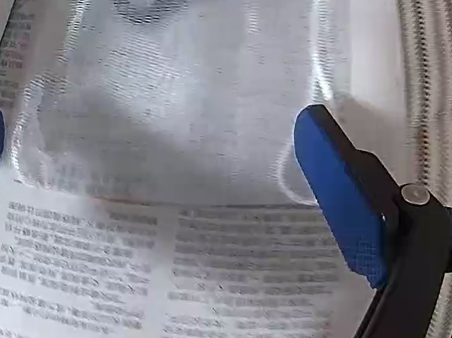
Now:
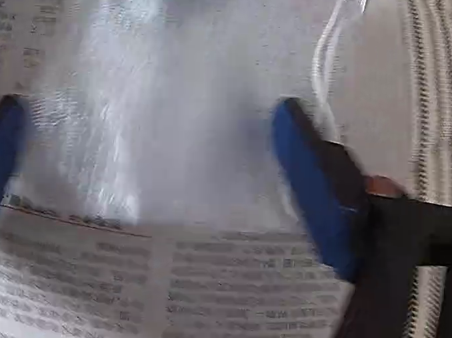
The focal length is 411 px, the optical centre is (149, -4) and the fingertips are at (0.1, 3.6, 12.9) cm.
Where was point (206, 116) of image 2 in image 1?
[205, 97]
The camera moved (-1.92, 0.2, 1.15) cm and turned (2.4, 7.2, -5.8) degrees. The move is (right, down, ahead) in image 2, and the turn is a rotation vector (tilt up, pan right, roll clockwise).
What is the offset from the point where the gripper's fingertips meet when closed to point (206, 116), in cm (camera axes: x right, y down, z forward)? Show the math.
Match in image 1: (205, 97)
Lens distortion: small
Without the rotation = (205, 97) rotated by (-2.4, -7.2, 5.8) degrees = (142, 117)
Disparity in x = 142 - 206 = -64 px
Pixels from centre = 142 - 149 = -7 px
Depth = (focal length · move right - pixels from centre · move ahead) / disparity = (411 · (-1.92) - (-7) · 1.15) / (-64) = (-789.12 - (-8.05)) / (-64) = -781.07 / (-64) = 12.2 cm
Right of the camera = (x - centre x) · depth / focal length = (206 - 149) · 12.2 / 411 = 1.7 cm
Down from the camera = (y - centre y) · depth / focal length = (116 - (-4)) · 12.2 / 411 = 3.6 cm
From the fingertips = (right, down, depth) - fingertips = (1.7, 3.6, 12.2) - (0.1, 3.6, 12.9) = (1.6, 0.0, -0.7) cm
Between the fingers? yes
